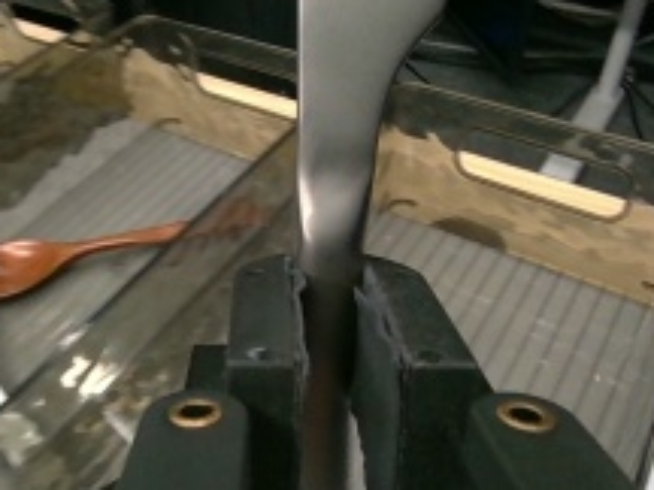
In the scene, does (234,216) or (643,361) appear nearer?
(234,216)

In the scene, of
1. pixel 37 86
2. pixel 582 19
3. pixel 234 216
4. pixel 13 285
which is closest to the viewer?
pixel 234 216

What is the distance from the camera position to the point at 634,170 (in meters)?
0.307

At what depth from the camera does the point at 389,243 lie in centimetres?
36.3

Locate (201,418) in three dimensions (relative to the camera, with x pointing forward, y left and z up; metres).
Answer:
(0.069, 0.013, -0.019)

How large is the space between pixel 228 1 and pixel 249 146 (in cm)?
112.9

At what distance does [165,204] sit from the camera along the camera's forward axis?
39.0 cm

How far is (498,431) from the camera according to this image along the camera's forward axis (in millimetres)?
68

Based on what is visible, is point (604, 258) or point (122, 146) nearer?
point (604, 258)

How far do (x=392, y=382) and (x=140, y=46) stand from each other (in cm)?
38.8

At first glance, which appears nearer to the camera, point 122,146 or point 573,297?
point 573,297

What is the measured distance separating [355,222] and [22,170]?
0.341 metres

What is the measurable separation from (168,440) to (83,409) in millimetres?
179

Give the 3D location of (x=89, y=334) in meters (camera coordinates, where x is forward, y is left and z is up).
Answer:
(0.229, 0.086, -0.032)

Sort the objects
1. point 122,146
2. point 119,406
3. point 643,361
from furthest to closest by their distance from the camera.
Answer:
point 122,146
point 643,361
point 119,406

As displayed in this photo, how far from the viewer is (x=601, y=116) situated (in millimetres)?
1521

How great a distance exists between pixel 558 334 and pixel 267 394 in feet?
0.897

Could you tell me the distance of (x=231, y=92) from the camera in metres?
0.409

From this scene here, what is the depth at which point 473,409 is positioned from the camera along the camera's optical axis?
0.232ft

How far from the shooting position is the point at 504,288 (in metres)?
0.340

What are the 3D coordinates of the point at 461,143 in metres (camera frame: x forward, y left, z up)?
(0.347, -0.068, 0.052)

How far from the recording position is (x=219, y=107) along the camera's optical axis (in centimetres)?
42.0
